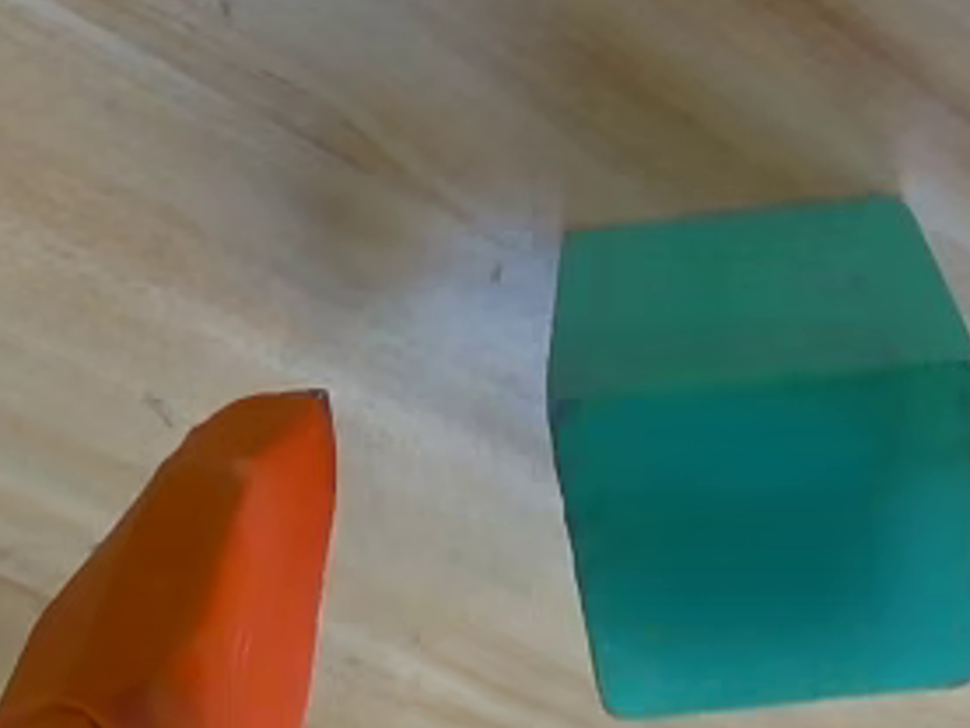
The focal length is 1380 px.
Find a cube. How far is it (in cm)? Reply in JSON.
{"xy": [765, 449], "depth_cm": 13.0}
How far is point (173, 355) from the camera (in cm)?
17.0
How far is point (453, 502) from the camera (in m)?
0.18
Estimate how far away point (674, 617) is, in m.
0.14
